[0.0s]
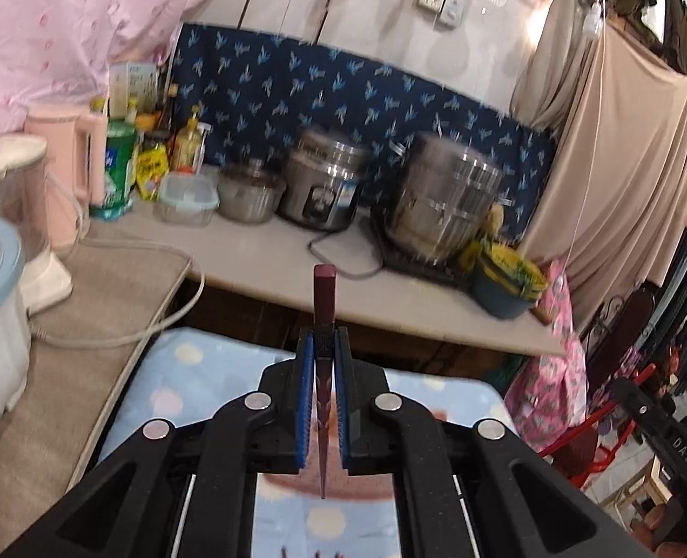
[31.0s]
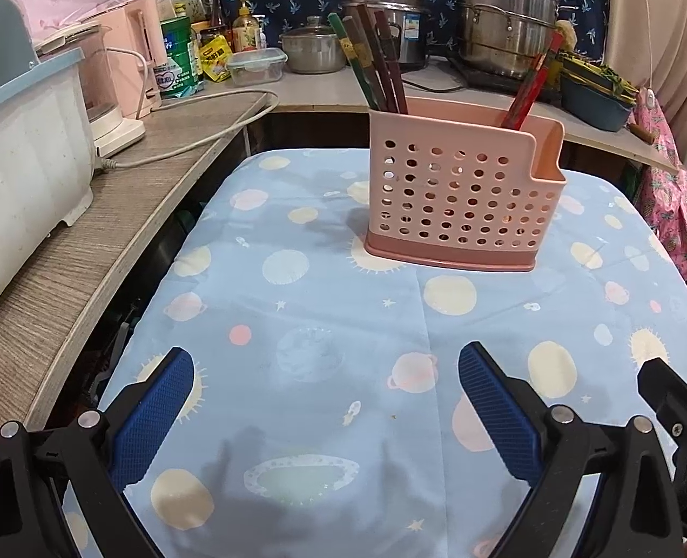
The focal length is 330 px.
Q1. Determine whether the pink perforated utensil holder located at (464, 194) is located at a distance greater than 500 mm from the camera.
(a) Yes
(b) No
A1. b

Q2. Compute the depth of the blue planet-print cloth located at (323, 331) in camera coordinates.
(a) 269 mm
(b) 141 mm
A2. a

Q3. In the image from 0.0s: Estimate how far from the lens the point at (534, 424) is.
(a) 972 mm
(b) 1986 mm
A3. a

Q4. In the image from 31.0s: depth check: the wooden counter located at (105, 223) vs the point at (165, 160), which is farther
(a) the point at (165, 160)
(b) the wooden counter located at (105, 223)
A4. a

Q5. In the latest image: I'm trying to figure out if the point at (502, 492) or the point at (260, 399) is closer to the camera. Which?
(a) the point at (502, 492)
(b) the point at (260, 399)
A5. a

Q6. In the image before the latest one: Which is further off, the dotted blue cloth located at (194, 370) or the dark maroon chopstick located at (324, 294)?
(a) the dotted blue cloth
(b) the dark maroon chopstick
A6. a

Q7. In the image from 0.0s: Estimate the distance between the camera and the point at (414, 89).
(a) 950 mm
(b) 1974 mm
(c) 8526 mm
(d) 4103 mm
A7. a

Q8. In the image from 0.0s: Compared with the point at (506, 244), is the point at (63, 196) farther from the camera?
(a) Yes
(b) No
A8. b

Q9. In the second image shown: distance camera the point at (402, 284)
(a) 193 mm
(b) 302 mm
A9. b

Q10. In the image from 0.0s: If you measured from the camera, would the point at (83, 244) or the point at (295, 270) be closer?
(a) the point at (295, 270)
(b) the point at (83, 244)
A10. b

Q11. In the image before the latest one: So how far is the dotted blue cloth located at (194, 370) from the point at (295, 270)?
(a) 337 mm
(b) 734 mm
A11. a

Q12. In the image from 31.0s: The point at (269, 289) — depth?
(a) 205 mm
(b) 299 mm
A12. b

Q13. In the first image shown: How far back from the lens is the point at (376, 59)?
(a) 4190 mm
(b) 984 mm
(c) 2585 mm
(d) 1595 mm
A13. b

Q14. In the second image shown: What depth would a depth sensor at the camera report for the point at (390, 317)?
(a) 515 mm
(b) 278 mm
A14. b

